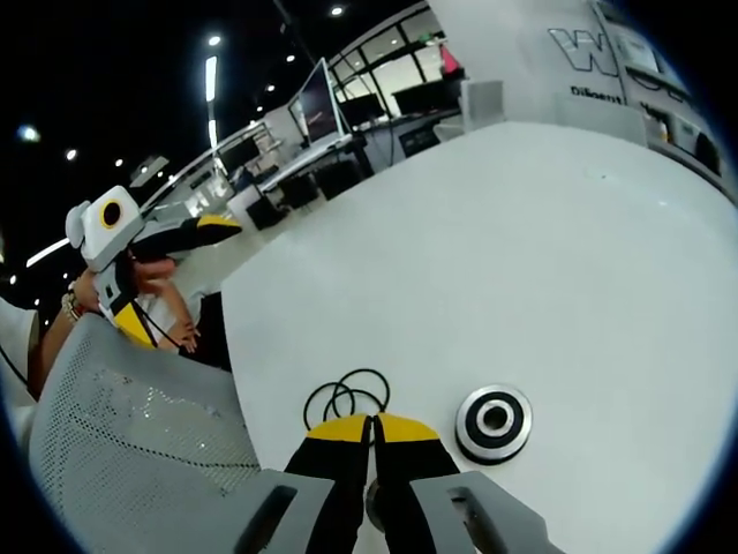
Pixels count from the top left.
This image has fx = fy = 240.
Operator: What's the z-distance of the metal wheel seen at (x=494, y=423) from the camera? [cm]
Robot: It's 9.9 cm away.
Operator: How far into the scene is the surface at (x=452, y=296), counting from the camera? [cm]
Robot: Around 19.6 cm.
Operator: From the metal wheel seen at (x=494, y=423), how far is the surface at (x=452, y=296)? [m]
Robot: That's roughly 0.116 m.
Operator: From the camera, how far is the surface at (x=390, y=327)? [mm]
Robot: 197 mm.
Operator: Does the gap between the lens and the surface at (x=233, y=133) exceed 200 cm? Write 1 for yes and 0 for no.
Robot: 1
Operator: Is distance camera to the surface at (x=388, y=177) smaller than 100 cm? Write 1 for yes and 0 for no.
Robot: 1
